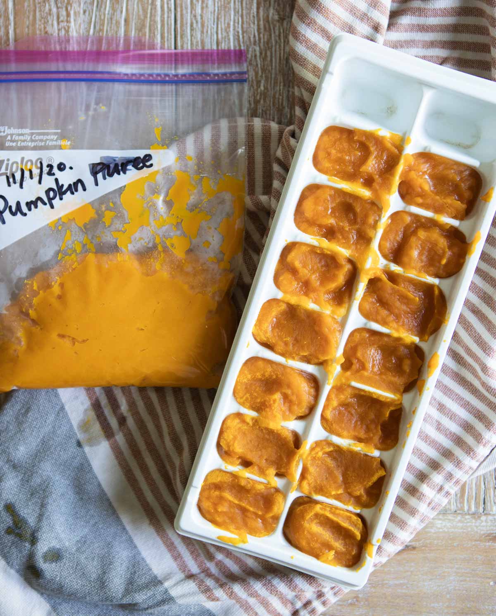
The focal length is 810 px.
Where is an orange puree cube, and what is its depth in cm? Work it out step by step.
Location: (337, 217)
Opposite edges: (299, 200), (374, 234)
Apparent span = √((374 − 299)² + (234 − 200)²) = 82 px
Real span ≈ 4.3 cm
Depth = focal length × real span / apparent span = 810 × 4.3 / 82 = 42.5 cm
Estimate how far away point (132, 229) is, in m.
0.435
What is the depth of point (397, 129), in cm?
42.1
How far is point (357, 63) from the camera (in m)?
0.401
